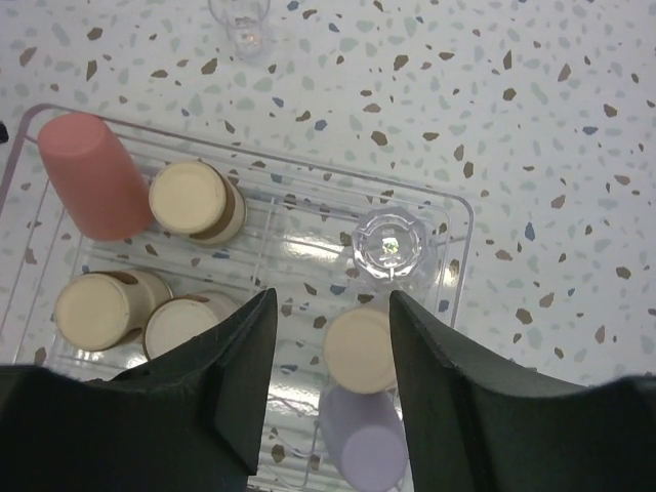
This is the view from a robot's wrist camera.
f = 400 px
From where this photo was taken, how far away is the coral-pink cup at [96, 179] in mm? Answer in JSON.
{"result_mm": 337}
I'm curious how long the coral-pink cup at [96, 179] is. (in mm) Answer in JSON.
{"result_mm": 120}
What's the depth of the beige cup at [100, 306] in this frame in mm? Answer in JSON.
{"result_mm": 332}
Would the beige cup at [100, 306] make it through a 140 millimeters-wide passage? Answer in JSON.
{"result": true}
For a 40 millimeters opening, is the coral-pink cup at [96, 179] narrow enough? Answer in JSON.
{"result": false}
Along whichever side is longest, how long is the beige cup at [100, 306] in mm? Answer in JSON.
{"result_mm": 100}
